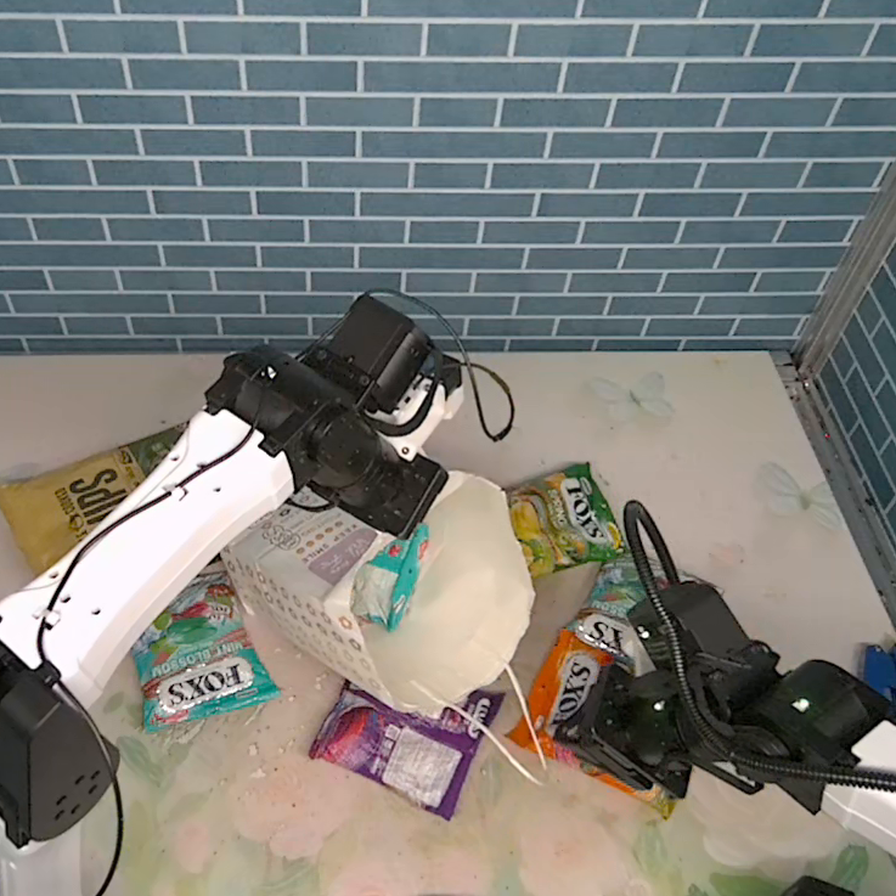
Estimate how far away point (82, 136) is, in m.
1.009
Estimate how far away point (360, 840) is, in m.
0.833
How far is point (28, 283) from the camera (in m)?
1.178
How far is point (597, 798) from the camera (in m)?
0.862
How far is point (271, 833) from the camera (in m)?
0.840
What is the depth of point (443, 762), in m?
0.853
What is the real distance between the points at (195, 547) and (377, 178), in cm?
67.1
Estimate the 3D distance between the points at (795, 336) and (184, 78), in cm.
89.3
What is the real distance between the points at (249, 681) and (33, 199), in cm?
62.5
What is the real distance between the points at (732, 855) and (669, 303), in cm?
68.5
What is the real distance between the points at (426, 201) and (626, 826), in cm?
71.0
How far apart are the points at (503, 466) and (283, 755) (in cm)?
45.5
